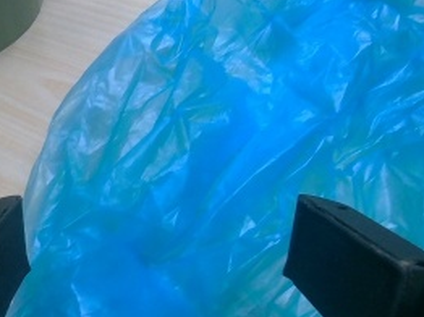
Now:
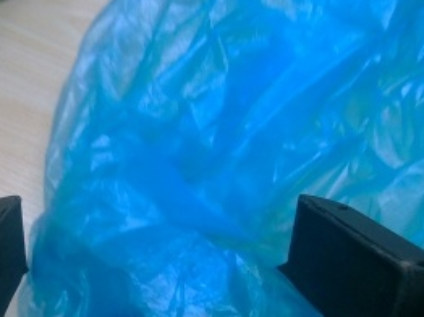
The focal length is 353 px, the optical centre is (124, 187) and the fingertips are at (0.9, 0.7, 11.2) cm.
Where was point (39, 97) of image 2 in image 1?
[13, 166]
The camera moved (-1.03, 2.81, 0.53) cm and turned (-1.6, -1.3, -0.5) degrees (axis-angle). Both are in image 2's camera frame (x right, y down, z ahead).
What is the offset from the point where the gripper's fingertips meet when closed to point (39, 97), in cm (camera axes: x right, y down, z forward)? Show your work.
Same point in image 1: (13, 166)
Lens distortion: small
With the camera's turn undone = (13, 166) rotated by (1.6, 1.3, 0.5) degrees = (22, 155)
Parallax in y = 155 − 97 = 58 px
Pixels from centre = 155 − 187 = -32 px
Depth = (focal length × move down − pixels from centre × move ahead) / parallax = (353 × 2.81 − (-32) × 0.53) / 58 = (991.93 − (-16.96)) / 58 = 1008.89 / 58 = 17.4 cm
Right of the camera = (x − centre x) × depth / focal length = (39 − 124) × 17.4 / 353 = -4.2 cm
Down from the camera = (y − centre y) × depth / focal length = (97 − 187) × 17.4 / 353 = -4.4 cm
Offset = (right, down, depth) − fingertips = (-4.2, -4.4, 17.4) − (0.9, 0.7, 11.2) = (-5.1, -5.1, 6.2) cm
Between the fingers? no
